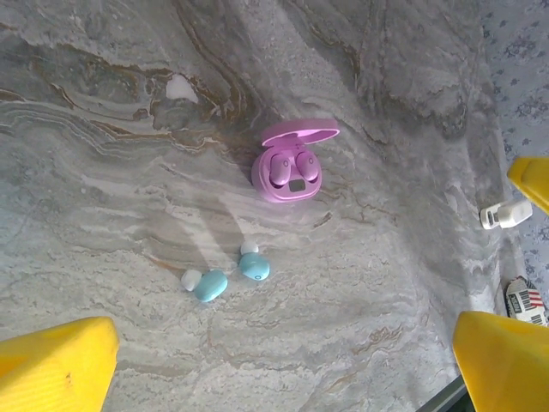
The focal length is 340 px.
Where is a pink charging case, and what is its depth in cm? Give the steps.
Pixel: (286, 173)
Opposite edges: (280, 202), (304, 119)
Size in pixels = sqrt((304 - 280)^2 + (202 - 119)^2) = 86 px
True size: about 5.9 cm
Distance = focal length * true size / size in pixels = 340 * 5.9 / 86 = 23.3 cm
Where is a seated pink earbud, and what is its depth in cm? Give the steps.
Pixel: (307, 165)
Opposite edges: (300, 153), (316, 177)
Size in pixels = sqrt((316 - 300)^2 + (177 - 153)^2) = 29 px
True size: about 2.2 cm
Distance = focal length * true size / size in pixels = 340 * 2.2 / 29 = 25.8 cm
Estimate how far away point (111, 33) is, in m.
0.20
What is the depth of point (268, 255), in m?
0.24
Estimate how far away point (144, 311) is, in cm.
18.8
